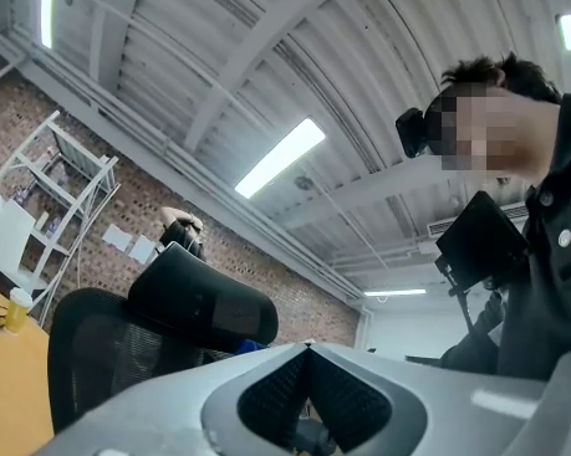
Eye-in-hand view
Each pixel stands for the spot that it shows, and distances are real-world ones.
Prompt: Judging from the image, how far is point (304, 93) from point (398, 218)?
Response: Roughly 1.89 m.

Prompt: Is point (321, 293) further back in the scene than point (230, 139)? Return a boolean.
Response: true

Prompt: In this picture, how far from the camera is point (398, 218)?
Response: Approximately 2.28 m.

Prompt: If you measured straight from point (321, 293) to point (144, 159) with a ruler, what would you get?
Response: About 3.78 m.

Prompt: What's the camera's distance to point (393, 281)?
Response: 3.47 m.

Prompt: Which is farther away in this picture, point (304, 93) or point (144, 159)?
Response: Point (144, 159) is the farther one.

